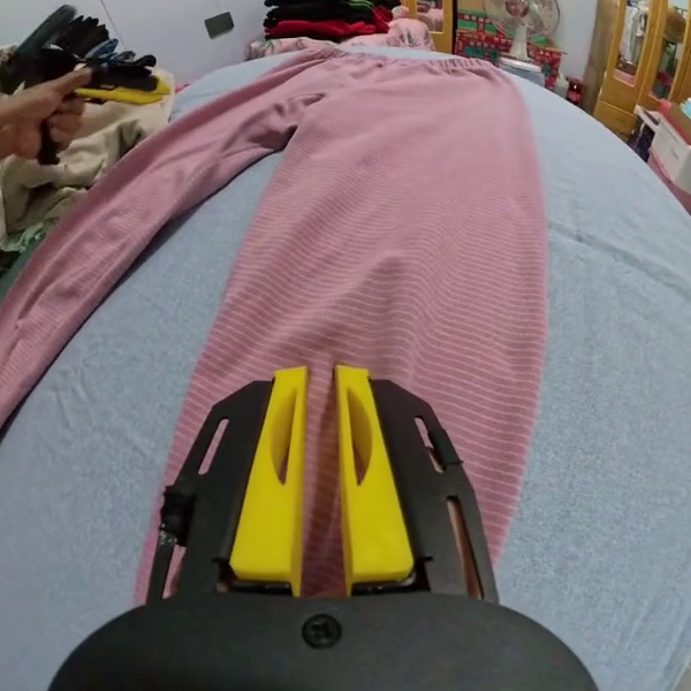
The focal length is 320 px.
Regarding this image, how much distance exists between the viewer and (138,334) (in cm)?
23.1

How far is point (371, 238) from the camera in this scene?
23.4cm

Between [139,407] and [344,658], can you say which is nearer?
[344,658]

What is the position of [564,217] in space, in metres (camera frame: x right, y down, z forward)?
(0.198, -0.122, 0.245)

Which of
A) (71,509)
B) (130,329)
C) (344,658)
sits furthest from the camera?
(130,329)

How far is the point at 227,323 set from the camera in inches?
8.23

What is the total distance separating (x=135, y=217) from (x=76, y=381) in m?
0.207

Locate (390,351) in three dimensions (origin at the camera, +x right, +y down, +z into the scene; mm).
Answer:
(25, 3, 177)

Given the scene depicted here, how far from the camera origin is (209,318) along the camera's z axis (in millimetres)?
228

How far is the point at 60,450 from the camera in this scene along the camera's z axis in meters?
0.186

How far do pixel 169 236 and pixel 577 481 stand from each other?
0.389 meters

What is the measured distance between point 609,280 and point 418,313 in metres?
0.176

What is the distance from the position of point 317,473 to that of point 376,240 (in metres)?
0.167

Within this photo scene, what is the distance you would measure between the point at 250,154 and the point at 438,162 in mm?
208

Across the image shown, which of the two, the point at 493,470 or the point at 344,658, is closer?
the point at 344,658

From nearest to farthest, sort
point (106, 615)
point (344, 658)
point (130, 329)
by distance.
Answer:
1. point (344, 658)
2. point (106, 615)
3. point (130, 329)

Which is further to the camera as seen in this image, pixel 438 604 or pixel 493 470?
pixel 493 470

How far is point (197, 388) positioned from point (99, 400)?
10.2cm

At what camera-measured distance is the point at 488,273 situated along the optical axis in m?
0.212

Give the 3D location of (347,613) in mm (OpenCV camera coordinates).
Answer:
(1, 45, 43)

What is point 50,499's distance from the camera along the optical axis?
0.166 m

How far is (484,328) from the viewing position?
7.54 inches

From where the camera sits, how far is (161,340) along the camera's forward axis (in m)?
0.225
